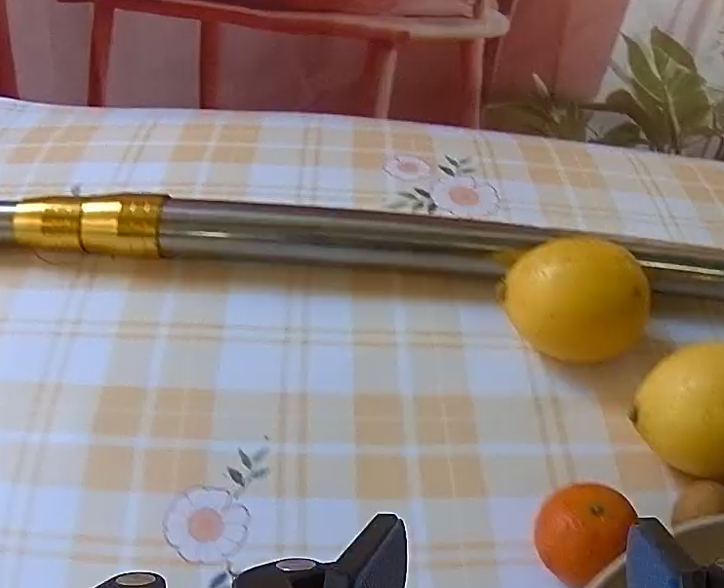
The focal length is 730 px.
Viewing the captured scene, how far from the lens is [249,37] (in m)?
0.72

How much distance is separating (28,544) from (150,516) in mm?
49

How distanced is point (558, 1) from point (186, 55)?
0.39 metres

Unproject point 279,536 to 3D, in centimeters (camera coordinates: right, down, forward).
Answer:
(-3.2, 8.5, 25.0)

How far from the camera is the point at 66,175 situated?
0.40m

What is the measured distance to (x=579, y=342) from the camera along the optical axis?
0.963ft

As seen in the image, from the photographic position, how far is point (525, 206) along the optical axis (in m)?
0.40

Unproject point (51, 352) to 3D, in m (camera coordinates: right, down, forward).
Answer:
(-0.139, 0.023, 0.302)

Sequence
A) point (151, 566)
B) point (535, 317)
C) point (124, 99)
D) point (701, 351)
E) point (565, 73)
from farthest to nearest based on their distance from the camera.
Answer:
point (124, 99) → point (565, 73) → point (535, 317) → point (701, 351) → point (151, 566)

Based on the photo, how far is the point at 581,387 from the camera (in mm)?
309

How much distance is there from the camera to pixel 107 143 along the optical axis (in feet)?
1.38

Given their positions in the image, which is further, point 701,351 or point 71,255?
point 71,255

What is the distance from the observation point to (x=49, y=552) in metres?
0.24

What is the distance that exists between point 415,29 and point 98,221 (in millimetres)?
469

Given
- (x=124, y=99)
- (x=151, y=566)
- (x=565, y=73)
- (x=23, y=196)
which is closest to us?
(x=151, y=566)

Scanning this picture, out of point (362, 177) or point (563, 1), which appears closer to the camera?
point (362, 177)

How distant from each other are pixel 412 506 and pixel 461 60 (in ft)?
1.86

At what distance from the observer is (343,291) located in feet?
1.12

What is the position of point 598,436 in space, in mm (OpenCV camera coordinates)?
(98, 60, 290)

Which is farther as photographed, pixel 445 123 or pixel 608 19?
pixel 445 123

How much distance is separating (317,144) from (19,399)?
23.1 cm

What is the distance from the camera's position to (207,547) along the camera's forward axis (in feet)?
0.80

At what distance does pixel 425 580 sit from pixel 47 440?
0.519ft
